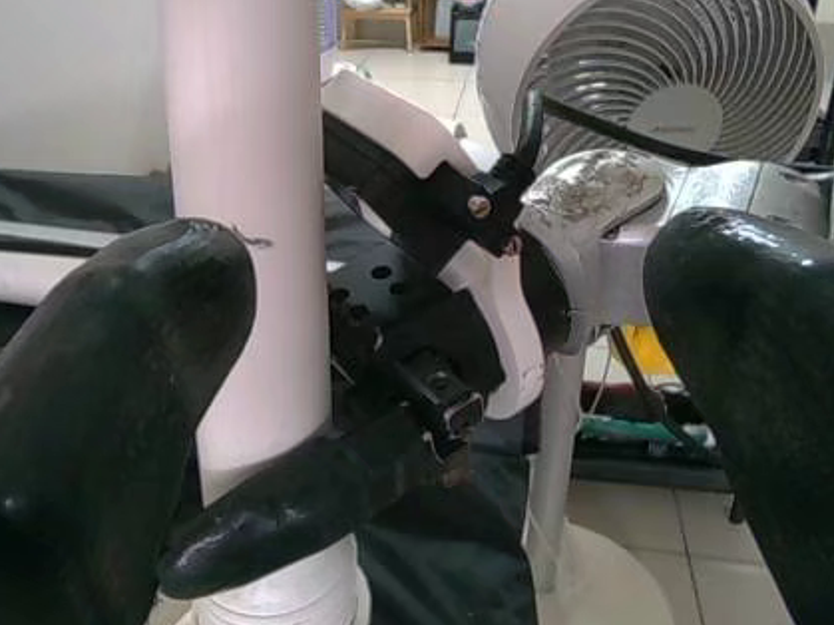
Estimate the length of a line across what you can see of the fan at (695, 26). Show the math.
Physical size ≈ 19.7 cm
Endpoints: (485, 19), (815, 31)
Apparent size = sqrt((815 - 485)^2 + (31 - 19)^2) = 330 px
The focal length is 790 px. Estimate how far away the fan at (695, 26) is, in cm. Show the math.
Depth = focal length * physical size / apparent size = 790 * 19.7 / 330 = 47.2 cm
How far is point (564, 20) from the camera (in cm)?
46.5
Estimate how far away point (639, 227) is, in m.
0.252
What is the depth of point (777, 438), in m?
0.073
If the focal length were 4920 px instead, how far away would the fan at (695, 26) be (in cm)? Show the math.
Depth = focal length * physical size / apparent size = 4920 * 19.7 / 330 = 293.7 cm
